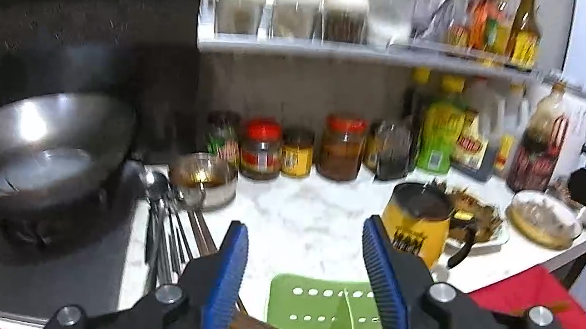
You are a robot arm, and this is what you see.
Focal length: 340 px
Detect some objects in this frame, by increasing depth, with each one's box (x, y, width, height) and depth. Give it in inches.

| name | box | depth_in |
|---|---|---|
| yellow mug | [381, 183, 71, 85] | 16.0 |
| wooden chopstick | [188, 209, 60, 106] | 19.3 |
| plate of food | [434, 181, 75, 73] | 21.9 |
| plate of food | [508, 191, 74, 58] | 22.8 |
| metal spoon | [142, 169, 29, 126] | 23.0 |
| red lid jar | [240, 119, 42, 61] | 26.0 |
| red lid jar | [317, 114, 51, 67] | 27.1 |
| soy sauce bottle | [506, 82, 63, 111] | 27.3 |
| green detergent bottle | [416, 75, 51, 99] | 29.8 |

